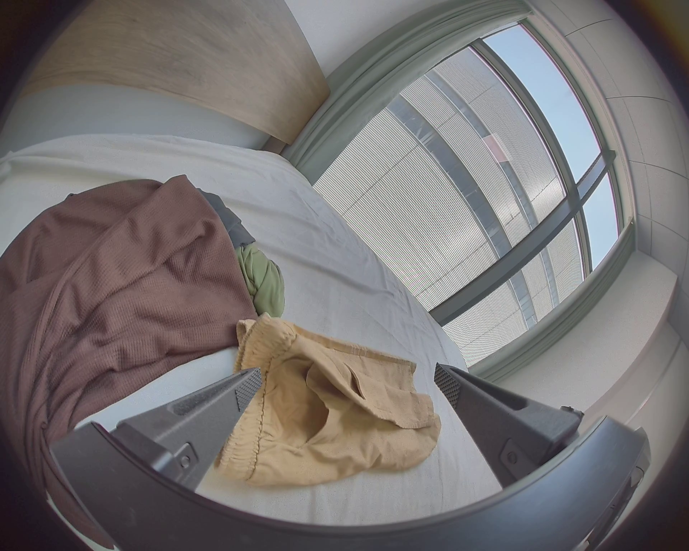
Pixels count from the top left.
The point at (x=201, y=299) has a depth from the camera of 16.6 cm.
The point at (x=495, y=253) sits 116.5 cm from the camera.
Measured in 3D, the distance from the point at (x=287, y=316) to the point at (x=195, y=216) is 20.1 cm.
The z-distance from the camera to the point at (x=432, y=180) is 102.1 cm.
The scene depth at the point at (x=514, y=275) is 112.7 cm.
